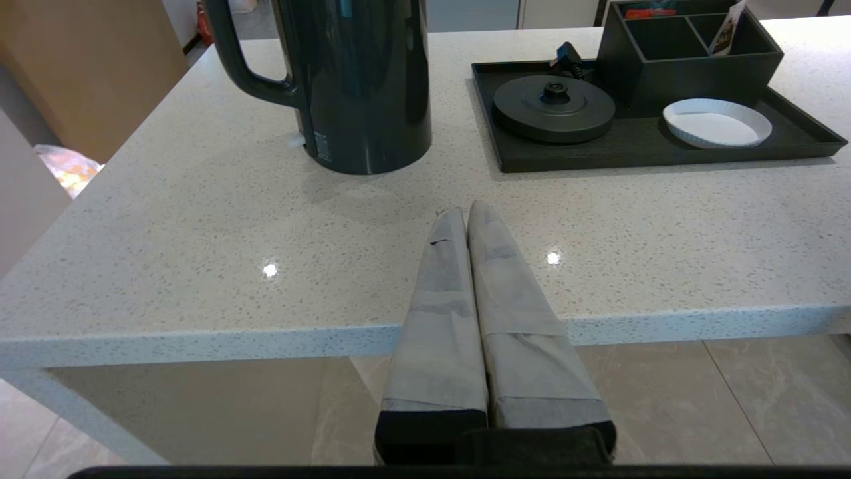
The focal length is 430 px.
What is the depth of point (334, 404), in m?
1.17
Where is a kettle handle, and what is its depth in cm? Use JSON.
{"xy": [279, 92], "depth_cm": 36.6}
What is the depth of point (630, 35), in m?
0.49
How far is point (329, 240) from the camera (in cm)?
37.7
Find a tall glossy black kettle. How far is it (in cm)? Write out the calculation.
Location: (353, 85)
Edges: (239, 87), (428, 87)
Size in pixels = 428 - 239 = 189 px
Actual size ≈ 16.7 cm
Depth = focal length · actual size / size in pixels = 430 · 16.7 / 189 = 38.0 cm
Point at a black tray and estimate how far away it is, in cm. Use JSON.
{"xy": [639, 144], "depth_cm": 46.8}
